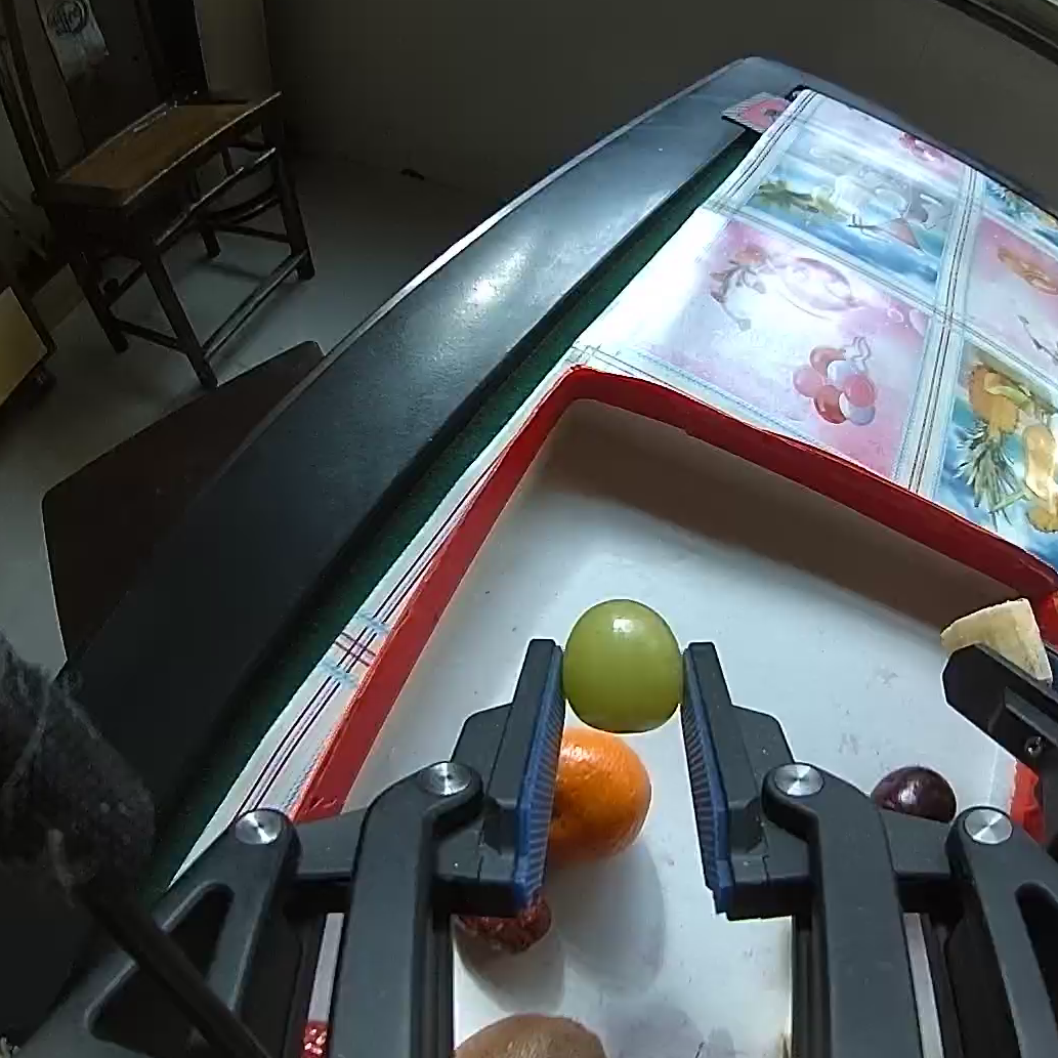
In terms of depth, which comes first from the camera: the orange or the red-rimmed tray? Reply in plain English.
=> The closer one is the orange.
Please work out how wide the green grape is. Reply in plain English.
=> It's about 0.9 inches across.
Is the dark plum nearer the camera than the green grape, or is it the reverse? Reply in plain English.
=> Looks like the green grape.
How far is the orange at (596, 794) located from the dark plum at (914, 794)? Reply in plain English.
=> Looks like 3.7 inches.
